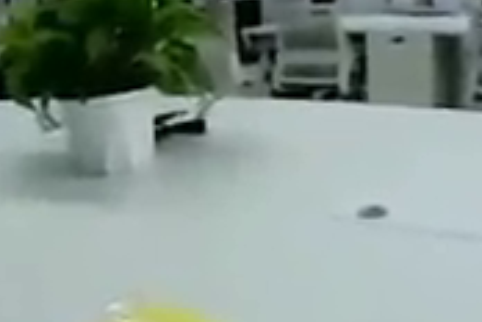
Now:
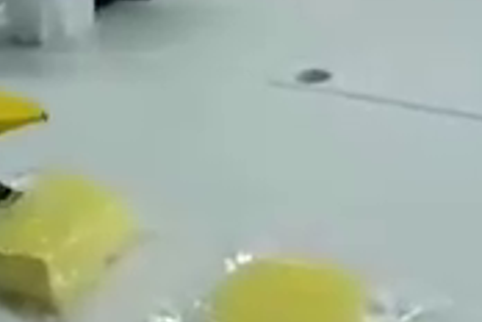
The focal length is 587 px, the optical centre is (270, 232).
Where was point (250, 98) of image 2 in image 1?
[317, 233]
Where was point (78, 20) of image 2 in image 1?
[141, 153]
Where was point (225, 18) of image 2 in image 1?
[280, 154]
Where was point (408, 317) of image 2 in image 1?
out of view
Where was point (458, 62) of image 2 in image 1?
out of view
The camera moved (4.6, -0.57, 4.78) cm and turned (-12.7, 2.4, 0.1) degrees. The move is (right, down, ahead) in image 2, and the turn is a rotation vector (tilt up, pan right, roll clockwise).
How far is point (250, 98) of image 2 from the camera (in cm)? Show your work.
Same point in image 1: (317, 233)
Lens distortion: small
With the camera's turn undone = (317, 233) rotated by (12.7, -2.4, -0.1) degrees = (293, 101)
Parallax in x = 293 - 250 = 43 px
Pixels from centre = 293 - 270 = 23 px
Depth = (focal length · move right - pixels from centre · move ahead) / parallax = (587 · 4.6 - 23 · 4.78) / 43 = (2700.2 - 109.94) / 43 = 2590.26 / 43 = 60.2 cm
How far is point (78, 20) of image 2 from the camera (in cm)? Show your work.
Same point in image 1: (141, 153)
Lens distortion: too large to triangulate
Estimated depth ≈ 82.8 cm
